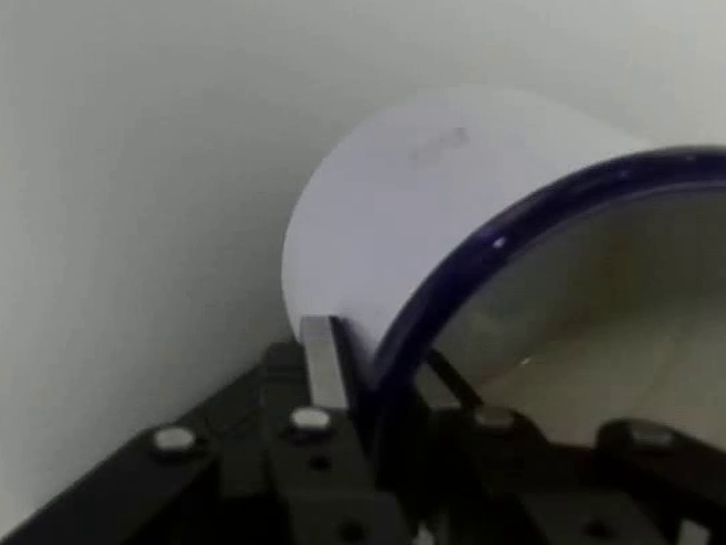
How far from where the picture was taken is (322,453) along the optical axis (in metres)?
0.118

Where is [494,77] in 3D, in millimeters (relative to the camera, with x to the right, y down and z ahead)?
(39, -61, 300)

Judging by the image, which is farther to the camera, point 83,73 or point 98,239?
point 98,239

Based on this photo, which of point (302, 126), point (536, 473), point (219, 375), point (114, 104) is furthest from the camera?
point (219, 375)

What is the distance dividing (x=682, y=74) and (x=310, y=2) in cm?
12.7

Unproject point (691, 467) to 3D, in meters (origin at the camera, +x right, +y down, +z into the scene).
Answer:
(0.040, 0.024, 0.125)

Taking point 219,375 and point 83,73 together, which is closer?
point 83,73

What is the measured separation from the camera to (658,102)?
324 mm

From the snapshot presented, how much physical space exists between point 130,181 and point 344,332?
13.3 centimetres

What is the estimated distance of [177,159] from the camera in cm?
27.4

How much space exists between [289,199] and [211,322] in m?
0.048

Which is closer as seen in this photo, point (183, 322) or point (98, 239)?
point (98, 239)

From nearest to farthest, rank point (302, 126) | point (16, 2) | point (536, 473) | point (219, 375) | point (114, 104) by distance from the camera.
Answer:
point (536, 473) → point (16, 2) → point (114, 104) → point (302, 126) → point (219, 375)

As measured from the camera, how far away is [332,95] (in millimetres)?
284

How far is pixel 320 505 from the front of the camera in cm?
10.2

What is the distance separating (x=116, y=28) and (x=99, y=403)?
123 mm

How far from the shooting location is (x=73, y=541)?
0.322 feet

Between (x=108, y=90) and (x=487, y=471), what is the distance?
0.596 ft

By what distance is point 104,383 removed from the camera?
0.965 feet

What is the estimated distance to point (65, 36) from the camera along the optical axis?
249 millimetres

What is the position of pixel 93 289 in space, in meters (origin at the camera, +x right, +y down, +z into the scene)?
(-0.085, 0.005, 0.280)

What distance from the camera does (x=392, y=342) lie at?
147 millimetres

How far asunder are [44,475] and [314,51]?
0.166m
